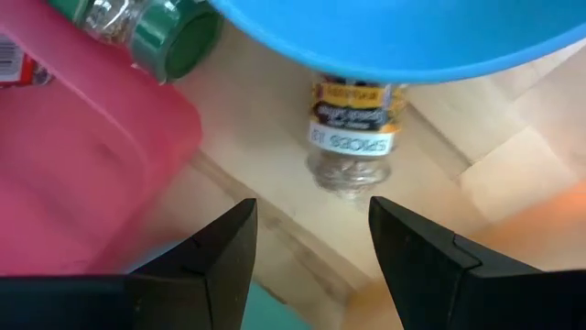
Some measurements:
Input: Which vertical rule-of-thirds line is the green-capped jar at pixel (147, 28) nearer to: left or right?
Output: left
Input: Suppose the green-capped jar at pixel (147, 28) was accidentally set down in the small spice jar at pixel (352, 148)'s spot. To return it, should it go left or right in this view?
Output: left
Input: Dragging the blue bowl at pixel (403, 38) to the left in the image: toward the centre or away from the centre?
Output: toward the centre
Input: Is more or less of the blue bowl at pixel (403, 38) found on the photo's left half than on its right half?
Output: less
